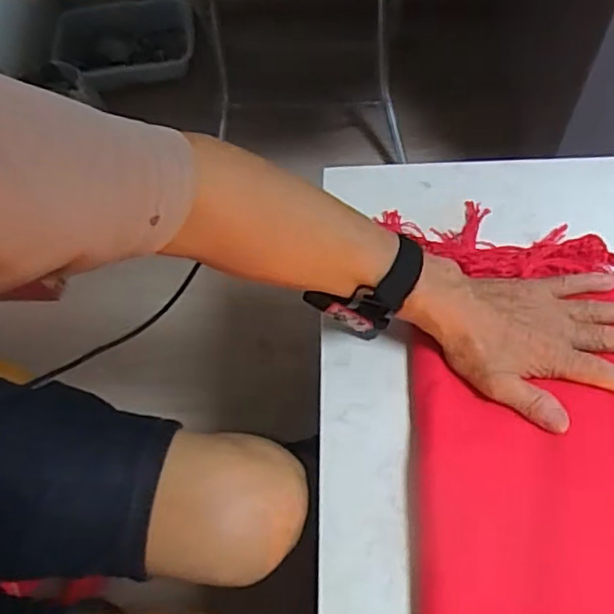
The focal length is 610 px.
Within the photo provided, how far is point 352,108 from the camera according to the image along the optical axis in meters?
1.05

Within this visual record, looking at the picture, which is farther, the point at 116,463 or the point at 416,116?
the point at 416,116

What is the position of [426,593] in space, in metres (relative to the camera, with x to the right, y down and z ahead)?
(0.087, 0.207, 0.441)

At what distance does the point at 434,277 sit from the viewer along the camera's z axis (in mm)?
432

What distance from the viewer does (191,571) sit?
43.9cm

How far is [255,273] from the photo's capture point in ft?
1.31

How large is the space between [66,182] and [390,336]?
28.9cm

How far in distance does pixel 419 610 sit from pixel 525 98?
942mm

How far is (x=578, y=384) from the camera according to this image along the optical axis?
1.474 ft

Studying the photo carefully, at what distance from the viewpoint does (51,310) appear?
1052mm

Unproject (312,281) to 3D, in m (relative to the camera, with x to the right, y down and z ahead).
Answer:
(0.004, -0.018, 0.407)

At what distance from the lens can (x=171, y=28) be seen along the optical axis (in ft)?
3.98

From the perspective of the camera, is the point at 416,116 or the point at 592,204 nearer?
the point at 592,204

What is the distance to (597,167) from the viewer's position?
548mm

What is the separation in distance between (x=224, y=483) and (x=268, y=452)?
0.04 meters

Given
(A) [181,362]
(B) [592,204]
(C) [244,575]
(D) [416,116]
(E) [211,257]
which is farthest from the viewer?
(D) [416,116]

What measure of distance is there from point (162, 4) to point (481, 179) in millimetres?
881

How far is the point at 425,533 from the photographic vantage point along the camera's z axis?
0.45m

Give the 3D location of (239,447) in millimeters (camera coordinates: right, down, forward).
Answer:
(-50, 106, 466)

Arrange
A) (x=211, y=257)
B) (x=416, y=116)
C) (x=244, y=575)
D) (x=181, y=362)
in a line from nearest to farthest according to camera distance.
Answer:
(x=211, y=257) → (x=244, y=575) → (x=181, y=362) → (x=416, y=116)

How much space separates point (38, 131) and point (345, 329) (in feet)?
0.94
